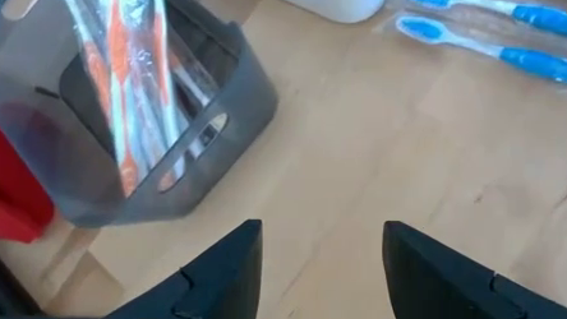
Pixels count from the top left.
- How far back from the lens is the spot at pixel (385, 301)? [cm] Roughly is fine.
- 24 cm
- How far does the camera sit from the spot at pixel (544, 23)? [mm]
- 243 mm
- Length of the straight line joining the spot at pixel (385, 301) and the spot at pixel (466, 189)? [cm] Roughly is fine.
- 8 cm
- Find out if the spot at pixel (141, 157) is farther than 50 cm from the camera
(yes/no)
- no
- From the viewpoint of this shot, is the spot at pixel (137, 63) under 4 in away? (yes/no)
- no
